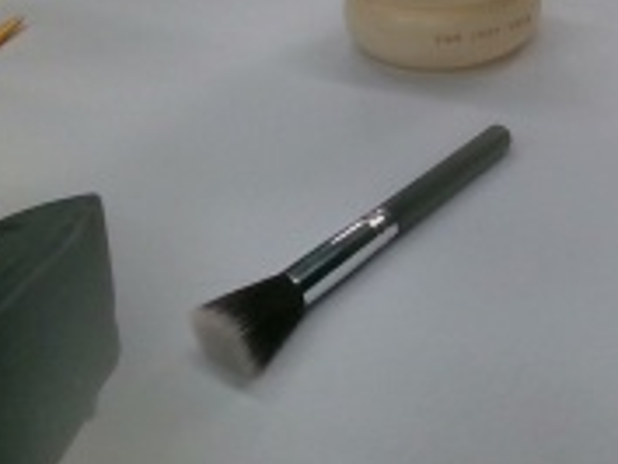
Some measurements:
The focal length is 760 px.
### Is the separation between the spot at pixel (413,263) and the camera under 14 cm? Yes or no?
no

